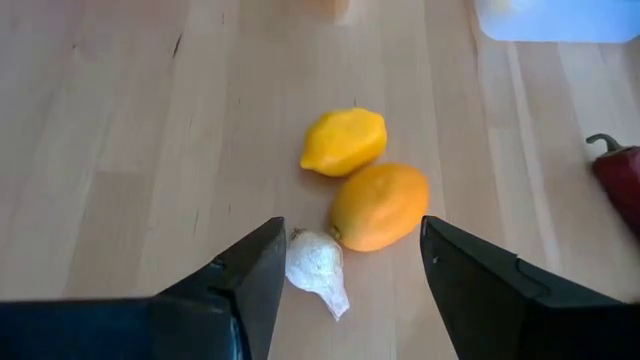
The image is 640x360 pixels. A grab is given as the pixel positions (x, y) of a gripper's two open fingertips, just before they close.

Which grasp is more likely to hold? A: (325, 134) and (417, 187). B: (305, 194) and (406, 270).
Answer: B

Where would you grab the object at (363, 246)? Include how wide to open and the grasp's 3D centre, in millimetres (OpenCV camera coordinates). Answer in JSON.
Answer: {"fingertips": [[316, 196], [399, 260]], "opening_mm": 74, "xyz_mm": [27, 35, 233]}

